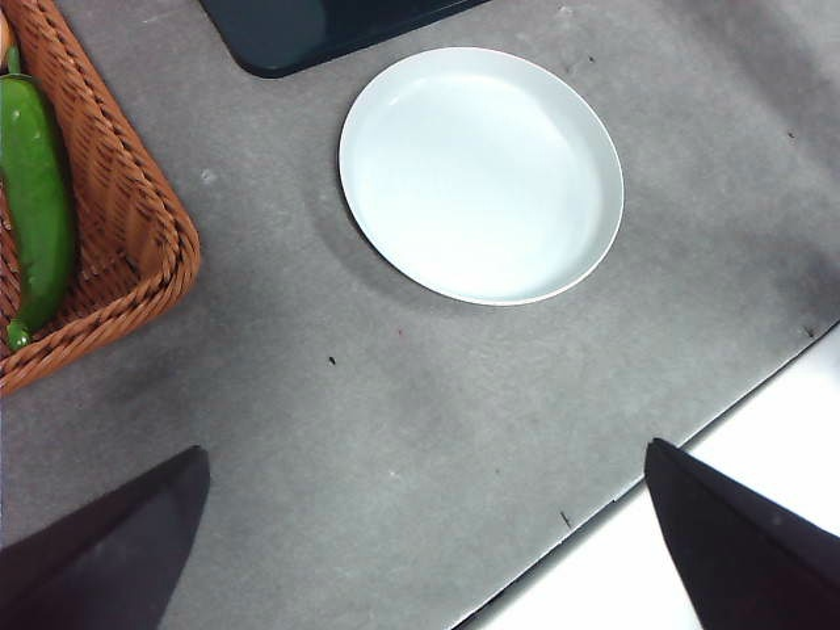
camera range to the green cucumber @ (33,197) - 30.5 centimetres.
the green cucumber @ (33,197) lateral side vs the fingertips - Left.
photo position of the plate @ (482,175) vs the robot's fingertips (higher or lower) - Higher.
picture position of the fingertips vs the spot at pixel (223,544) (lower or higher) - Higher.
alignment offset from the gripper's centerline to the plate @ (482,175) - 3.4 centimetres to the right, 2.0 centimetres up.
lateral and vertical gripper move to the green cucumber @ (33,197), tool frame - 20.3 centimetres to the left, 2.1 centimetres up.
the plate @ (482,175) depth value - 39.7 centimetres.
